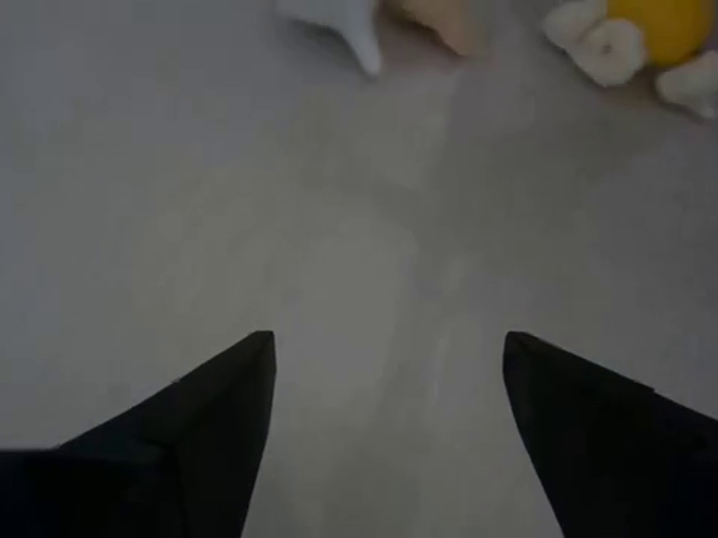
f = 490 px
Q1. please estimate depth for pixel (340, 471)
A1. Approximately 190 mm

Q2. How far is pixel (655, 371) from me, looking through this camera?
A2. Approximately 239 mm

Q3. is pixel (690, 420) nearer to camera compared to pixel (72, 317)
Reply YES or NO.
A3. YES

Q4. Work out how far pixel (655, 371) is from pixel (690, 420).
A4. Approximately 201 mm

